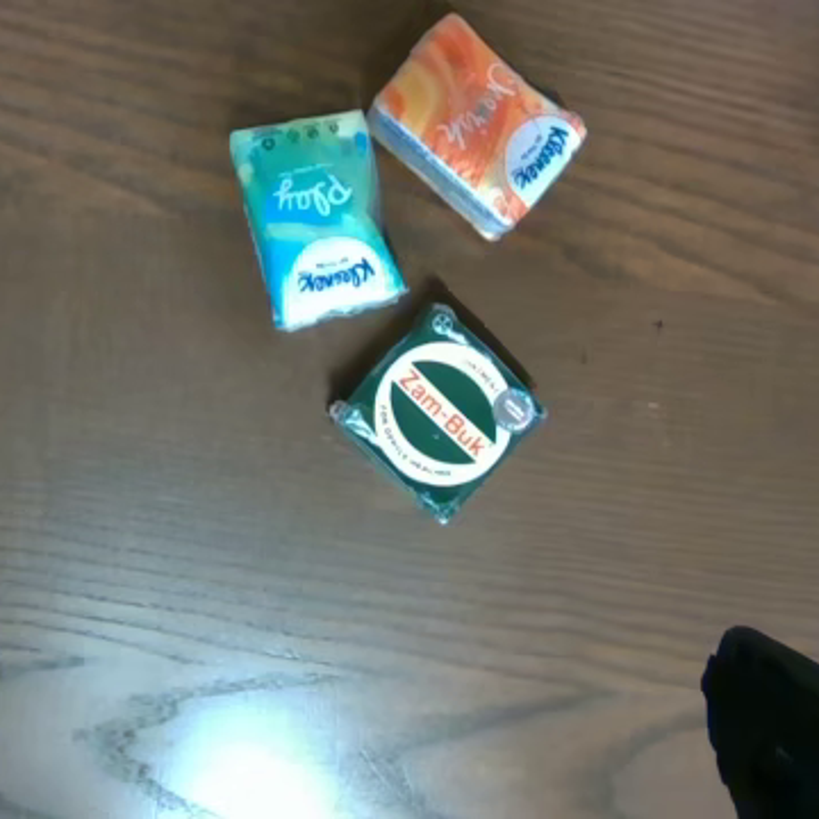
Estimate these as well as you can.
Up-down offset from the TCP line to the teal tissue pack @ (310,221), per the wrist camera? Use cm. 1.5 centimetres up
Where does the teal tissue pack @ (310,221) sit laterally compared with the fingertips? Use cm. 1.3 centimetres left
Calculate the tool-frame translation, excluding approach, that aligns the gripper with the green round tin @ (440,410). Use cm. 3.7 centimetres right, 5.6 centimetres down
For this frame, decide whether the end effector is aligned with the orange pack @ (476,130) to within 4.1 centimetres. No
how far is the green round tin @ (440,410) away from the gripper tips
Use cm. 20.2 centimetres
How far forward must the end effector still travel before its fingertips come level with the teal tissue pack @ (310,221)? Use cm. 20.6 centimetres
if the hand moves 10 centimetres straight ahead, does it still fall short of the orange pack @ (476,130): Yes
